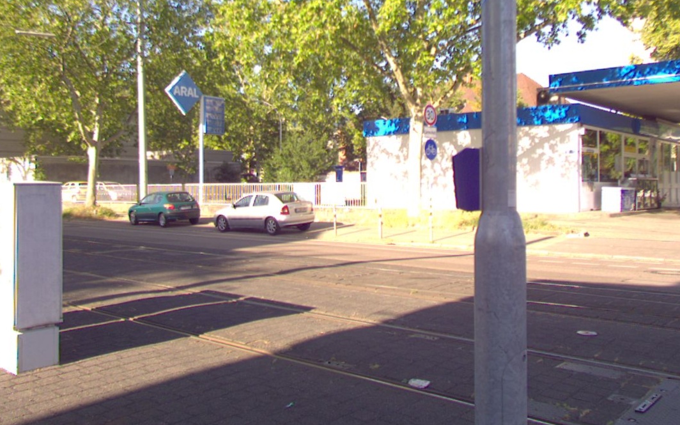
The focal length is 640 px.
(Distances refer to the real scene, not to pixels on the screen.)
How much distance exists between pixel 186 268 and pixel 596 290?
638 centimetres

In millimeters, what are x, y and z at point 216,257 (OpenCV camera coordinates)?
(-2464, 864, 12696)

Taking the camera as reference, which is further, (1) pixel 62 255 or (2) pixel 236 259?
(2) pixel 236 259

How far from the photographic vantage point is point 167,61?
38026mm

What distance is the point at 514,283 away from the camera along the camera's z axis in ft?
29.4

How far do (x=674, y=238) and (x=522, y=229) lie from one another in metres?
3.95

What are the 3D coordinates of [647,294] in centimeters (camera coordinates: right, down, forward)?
(377, 97, 796)

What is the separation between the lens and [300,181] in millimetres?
31875

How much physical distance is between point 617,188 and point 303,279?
17885 mm

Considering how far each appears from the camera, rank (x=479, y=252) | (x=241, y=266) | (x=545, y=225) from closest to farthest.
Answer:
(x=241, y=266), (x=479, y=252), (x=545, y=225)

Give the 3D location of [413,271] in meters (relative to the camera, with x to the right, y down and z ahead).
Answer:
(1.18, 0.90, 10.22)

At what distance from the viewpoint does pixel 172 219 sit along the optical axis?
83.5 feet

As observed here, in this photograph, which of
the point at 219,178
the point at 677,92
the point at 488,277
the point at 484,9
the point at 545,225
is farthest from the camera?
the point at 219,178

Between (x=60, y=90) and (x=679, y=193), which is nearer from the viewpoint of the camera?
(x=679, y=193)

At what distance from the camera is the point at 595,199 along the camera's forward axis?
24.1 metres

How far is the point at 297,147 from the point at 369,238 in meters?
14.2

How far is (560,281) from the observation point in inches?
364

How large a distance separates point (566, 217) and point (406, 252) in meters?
9.62

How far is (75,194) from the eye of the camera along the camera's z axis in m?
38.7

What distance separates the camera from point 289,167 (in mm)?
32443

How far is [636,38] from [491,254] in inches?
2127

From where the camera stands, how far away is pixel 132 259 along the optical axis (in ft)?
41.0

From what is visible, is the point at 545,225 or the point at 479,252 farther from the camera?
the point at 545,225
